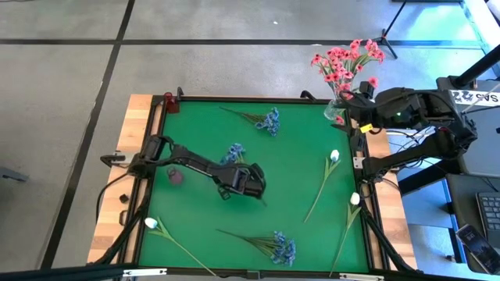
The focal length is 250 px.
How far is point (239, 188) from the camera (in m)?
0.81
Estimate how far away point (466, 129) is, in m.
0.60
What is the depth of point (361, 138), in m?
0.62
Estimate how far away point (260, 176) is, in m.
0.93
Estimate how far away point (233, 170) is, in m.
0.78
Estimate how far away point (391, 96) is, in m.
0.52
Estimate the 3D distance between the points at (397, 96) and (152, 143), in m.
0.62
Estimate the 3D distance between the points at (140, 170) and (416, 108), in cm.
86.0
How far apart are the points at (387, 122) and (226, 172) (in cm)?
45.9
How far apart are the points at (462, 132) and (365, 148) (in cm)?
23.2
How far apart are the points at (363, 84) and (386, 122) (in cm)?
11.7
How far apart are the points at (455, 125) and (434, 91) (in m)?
0.12
